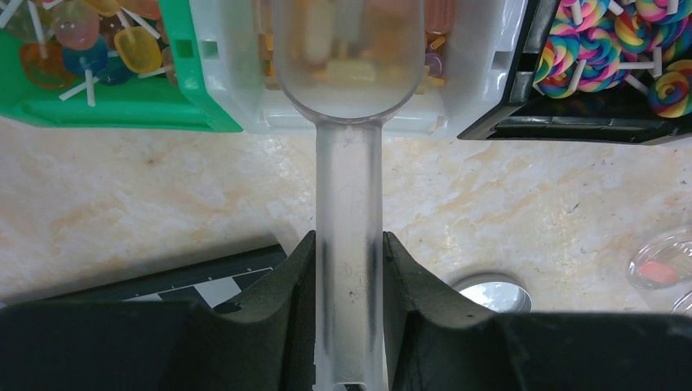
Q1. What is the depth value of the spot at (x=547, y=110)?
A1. 18.6 cm

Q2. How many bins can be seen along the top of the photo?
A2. There are three bins along the top.

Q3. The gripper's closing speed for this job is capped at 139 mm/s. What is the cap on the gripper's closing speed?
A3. 139 mm/s

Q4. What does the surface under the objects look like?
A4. It is a light beige surface with a marbled, stone-like pattern.

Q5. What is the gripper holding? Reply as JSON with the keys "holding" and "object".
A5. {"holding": true, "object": "translucent scoop"}

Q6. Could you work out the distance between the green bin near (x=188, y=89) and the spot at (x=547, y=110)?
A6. 17.6 cm

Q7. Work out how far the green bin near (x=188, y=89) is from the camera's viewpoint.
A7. 14.2 cm

